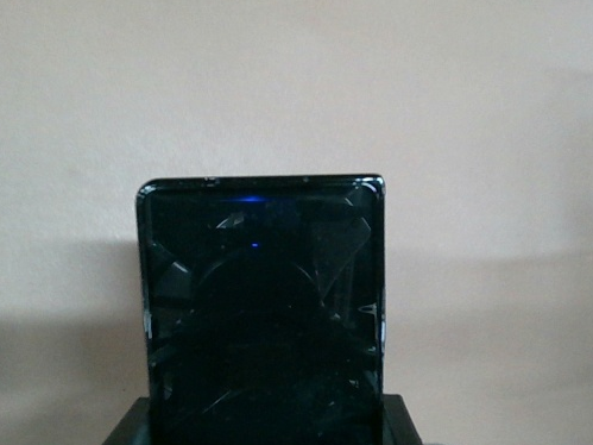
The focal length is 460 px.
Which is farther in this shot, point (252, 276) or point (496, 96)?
point (496, 96)

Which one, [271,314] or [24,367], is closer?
[271,314]

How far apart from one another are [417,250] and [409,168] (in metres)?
0.051

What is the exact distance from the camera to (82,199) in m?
0.217

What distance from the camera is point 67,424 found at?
20.4 centimetres

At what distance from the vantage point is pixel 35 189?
21.0 cm

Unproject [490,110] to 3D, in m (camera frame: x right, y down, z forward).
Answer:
(0.132, -0.077, 0.315)

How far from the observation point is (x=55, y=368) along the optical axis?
0.671 feet

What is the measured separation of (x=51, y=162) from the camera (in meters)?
0.214

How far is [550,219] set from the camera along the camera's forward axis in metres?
0.326

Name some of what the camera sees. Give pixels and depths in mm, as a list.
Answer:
- longer black phone [262,328]: 131 mm

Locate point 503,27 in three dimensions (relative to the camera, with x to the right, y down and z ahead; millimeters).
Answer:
(146, -137, 328)

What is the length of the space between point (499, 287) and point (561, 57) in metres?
0.184

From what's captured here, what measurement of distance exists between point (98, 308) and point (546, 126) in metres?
0.318

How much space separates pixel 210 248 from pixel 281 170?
13.1 cm

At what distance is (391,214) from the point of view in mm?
278

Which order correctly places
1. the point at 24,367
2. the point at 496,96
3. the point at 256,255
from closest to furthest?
the point at 256,255 → the point at 24,367 → the point at 496,96

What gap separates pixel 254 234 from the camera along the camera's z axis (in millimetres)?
130
